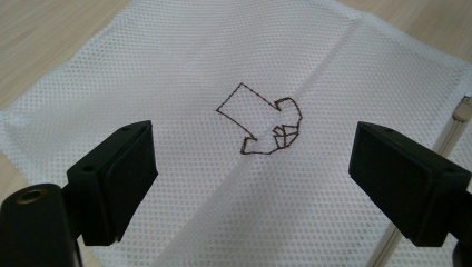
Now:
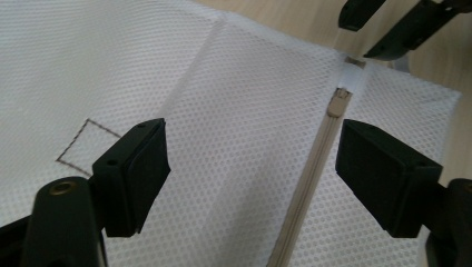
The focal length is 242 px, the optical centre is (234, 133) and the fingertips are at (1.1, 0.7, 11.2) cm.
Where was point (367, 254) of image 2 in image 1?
out of view
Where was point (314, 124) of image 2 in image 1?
[440, 122]
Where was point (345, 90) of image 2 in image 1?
out of view
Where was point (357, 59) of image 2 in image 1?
out of view
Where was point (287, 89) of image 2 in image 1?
[416, 88]
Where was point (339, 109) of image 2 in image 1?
[465, 114]
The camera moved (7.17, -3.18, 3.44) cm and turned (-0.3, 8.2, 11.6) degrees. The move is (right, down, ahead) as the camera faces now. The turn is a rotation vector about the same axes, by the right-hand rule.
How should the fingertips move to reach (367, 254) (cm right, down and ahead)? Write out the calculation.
Same point in image 1: out of view, so can't triangulate
Estimated depth ≈ 14.8 cm
Right of the camera = (x - centre x) × depth / focal length = (367 - 234) × 14.8 / 242 = 8.1 cm
Down from the camera = (y - centre y) × depth / focal length = (254 - 133) × 14.8 / 242 = 7.4 cm
Offset = (right, down, depth) - fingertips = (8.1, 7.4, 14.8) - (1.1, 0.7, 11.2) = (7.0, 6.7, 3.6) cm
Between the fingers? no
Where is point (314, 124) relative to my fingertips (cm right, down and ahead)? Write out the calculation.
Same point in image 1: (440, 122)
Lens distortion: small
Without the rotation = (440, 122) rotated by (0.3, -8.2, -11.6) degrees = (381, 88)
Disparity in x = 381 - 314 = 67 px
Pixels from centre = 381 - 234 = 147 px
Depth = (focal length × move right - pixels from centre × move ahead) / disparity = (242 × 7.17 - 147 × 3.44) / 67 = (1735.14 - 505.68) / 67 = 1229.46 / 67 = 18.4 cm
Right of the camera = (x - centre x) × depth / focal length = (314 - 234) × 18.4 / 242 = 6.1 cm
Down from the camera = (y - centre y) × depth / focal length = (124 - 133) × 18.4 / 242 = -0.7 cm
Offset = (right, down, depth) - fingertips = (6.1, -0.7, 18.4) - (1.1, 0.7, 11.2) = (5.0, -1.4, 7.2) cm
Between the fingers? no
